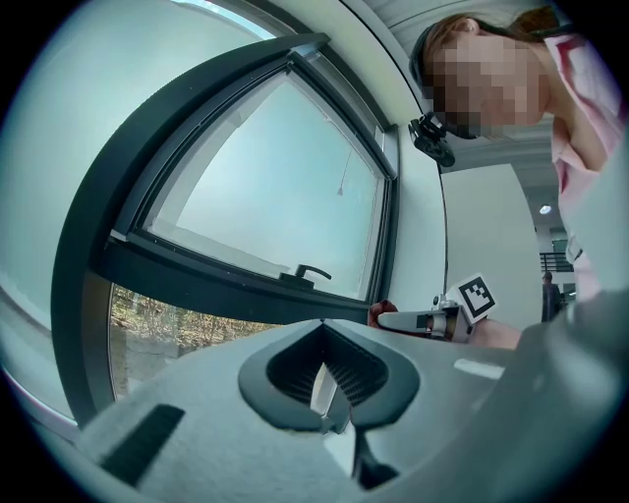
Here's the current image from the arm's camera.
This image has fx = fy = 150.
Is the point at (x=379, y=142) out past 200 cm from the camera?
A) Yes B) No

B

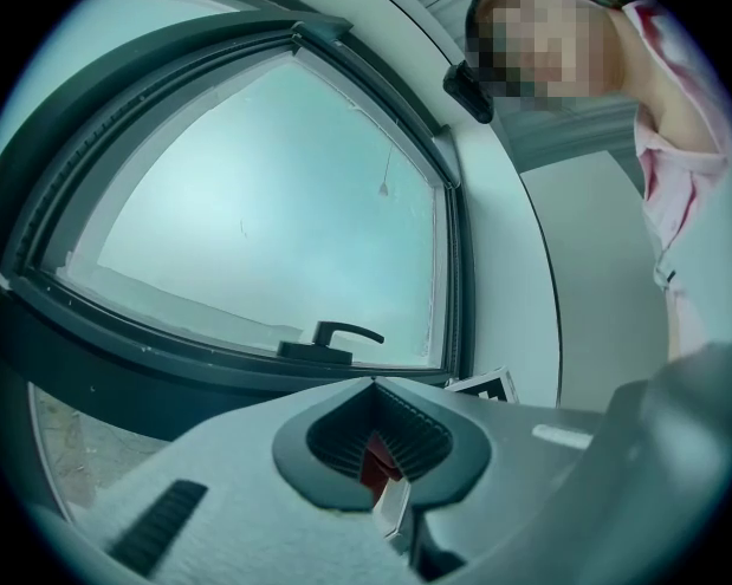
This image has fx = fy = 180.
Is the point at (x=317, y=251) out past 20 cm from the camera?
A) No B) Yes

B

